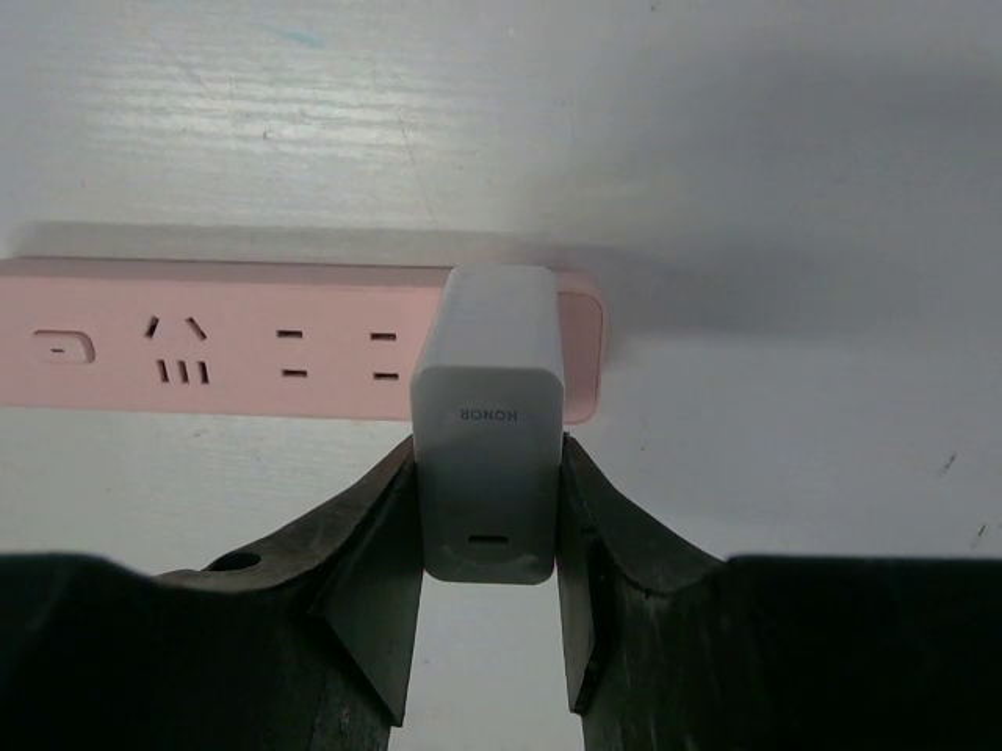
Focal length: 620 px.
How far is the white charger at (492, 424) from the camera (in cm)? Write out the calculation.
Actual span ≈ 2.9 cm
Opposite edges: (412, 424), (562, 424)
Span in the image = 562 - 412 = 150 px
Depth = focal length · actual span / span in the image = 620 · 2.9 / 150 = 12.0 cm
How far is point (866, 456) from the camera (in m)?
0.217
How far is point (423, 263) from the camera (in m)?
0.197
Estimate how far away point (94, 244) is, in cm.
19.8
